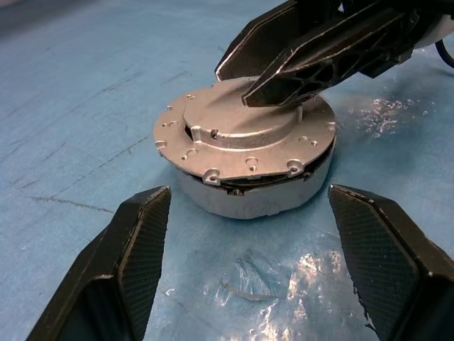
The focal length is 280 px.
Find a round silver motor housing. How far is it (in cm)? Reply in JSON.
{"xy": [250, 163], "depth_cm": 12.8}
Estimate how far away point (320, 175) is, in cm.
14.4
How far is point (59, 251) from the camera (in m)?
0.16
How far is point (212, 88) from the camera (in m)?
0.16
